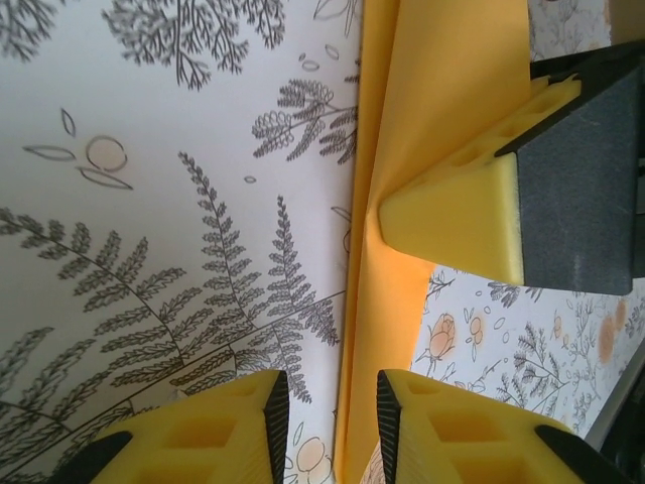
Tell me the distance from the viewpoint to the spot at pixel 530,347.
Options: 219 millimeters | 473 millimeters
219 millimeters
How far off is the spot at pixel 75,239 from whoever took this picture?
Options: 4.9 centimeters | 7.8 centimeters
7.8 centimeters
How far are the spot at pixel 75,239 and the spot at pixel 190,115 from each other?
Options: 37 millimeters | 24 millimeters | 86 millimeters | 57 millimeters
37 millimeters
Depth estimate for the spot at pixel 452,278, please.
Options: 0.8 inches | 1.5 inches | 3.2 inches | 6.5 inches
6.5 inches
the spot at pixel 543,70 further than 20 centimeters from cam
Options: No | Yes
No
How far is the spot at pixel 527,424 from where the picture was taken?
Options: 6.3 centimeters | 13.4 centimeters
6.3 centimeters
